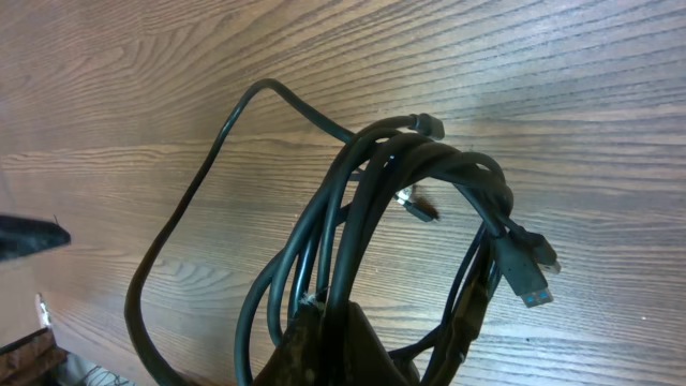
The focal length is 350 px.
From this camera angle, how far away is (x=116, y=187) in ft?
1.658

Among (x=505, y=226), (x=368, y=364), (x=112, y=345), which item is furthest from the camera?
(x=112, y=345)

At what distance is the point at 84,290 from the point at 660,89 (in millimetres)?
829

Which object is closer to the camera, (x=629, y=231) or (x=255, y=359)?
(x=629, y=231)

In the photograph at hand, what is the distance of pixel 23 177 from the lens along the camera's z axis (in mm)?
648

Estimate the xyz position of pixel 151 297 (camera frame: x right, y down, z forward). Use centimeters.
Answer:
(-28.9, 16.4, 53.1)

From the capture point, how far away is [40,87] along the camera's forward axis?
0.541m

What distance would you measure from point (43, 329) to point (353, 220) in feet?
3.211

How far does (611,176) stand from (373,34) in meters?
0.197

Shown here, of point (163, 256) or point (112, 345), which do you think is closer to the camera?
point (163, 256)

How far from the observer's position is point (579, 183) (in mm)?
236

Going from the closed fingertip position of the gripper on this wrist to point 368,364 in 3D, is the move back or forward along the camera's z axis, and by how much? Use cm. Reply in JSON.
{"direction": "back", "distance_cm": 3.3}

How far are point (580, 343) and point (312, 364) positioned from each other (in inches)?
11.12

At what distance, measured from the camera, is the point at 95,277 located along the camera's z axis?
0.602 m

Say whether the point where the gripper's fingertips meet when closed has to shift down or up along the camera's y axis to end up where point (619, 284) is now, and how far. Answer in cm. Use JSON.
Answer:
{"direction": "down", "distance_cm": 3.0}

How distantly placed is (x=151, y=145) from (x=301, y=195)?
0.233 metres

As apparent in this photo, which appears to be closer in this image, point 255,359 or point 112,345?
point 255,359

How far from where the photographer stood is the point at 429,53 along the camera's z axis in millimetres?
261

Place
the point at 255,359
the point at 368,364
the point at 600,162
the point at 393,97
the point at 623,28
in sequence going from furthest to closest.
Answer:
1. the point at 255,359
2. the point at 393,97
3. the point at 600,162
4. the point at 623,28
5. the point at 368,364

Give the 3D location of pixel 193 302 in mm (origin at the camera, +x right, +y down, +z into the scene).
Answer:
(-203, 155, 481)

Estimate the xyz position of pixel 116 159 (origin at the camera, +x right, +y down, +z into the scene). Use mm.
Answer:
(-317, -45, 489)

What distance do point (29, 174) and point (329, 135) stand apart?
0.641 m

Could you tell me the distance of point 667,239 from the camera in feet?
0.722

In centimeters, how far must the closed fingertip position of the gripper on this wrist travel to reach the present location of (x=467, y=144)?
20.7

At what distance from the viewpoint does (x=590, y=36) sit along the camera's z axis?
0.704 ft

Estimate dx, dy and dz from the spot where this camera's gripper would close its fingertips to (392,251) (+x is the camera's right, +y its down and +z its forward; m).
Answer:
(0.048, 0.020, 0.220)

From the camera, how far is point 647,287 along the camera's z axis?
231mm
